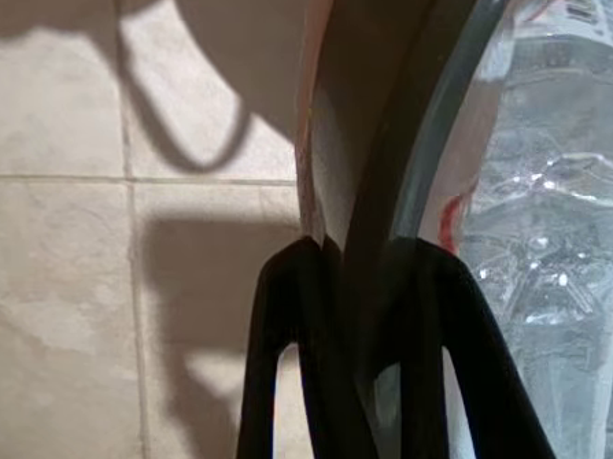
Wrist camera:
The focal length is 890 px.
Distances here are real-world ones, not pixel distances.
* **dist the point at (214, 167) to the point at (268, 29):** 7.5 cm
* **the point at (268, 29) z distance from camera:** 43.5 cm
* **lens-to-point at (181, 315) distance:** 50.5 cm
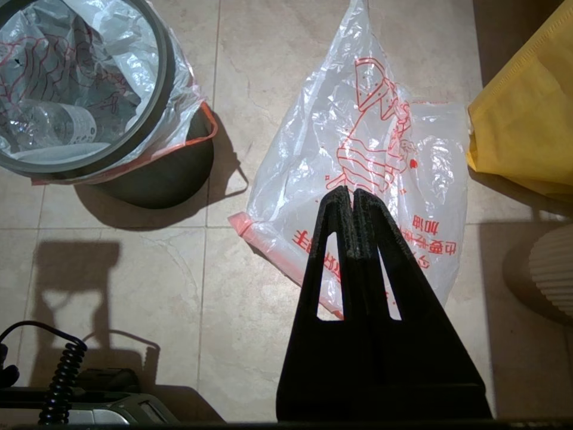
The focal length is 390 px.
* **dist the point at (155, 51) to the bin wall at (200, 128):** 11.0 cm
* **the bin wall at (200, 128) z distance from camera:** 54.7 cm
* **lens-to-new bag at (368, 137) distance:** 62.1 cm
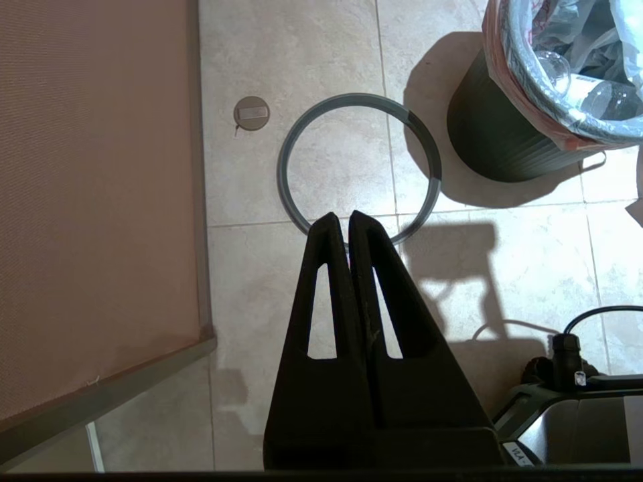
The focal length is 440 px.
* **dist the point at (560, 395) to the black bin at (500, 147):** 33.3 cm
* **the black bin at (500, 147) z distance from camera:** 61.6 cm
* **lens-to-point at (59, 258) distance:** 29.4 cm
